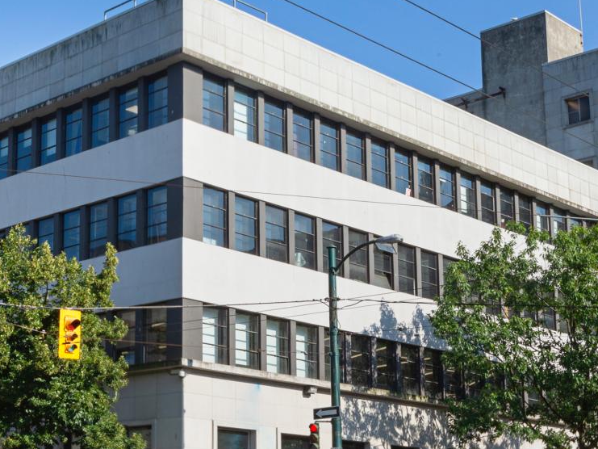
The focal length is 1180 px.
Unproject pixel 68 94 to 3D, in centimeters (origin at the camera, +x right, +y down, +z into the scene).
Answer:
(-714, -404, 3638)

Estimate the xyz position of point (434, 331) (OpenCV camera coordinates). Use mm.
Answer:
(4321, 3435, 38150)

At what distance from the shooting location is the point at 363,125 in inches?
1527

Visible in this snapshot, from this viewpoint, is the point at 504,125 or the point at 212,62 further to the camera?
the point at 504,125

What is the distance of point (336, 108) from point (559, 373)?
1059 centimetres

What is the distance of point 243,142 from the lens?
34656 mm

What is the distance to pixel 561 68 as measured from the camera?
58.4 meters

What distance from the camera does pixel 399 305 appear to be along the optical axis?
38.7m

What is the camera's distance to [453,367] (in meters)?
37.9

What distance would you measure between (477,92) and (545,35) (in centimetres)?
491

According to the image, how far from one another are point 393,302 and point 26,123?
43.4 feet

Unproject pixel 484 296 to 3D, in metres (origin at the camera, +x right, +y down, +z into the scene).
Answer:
(5.78, 2.28, 37.49)

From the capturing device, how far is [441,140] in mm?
41847

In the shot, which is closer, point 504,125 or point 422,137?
point 422,137

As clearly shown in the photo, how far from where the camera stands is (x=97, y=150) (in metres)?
35.4

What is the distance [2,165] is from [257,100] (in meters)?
9.23

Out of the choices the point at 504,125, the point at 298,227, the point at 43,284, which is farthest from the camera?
the point at 504,125

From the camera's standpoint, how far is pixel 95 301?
30742 mm

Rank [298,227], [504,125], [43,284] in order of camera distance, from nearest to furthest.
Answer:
[43,284] → [298,227] → [504,125]

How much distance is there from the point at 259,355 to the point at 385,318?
5793 millimetres

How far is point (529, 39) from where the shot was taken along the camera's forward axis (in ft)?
196

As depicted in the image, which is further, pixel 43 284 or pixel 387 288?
pixel 387 288

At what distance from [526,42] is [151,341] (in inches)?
1327
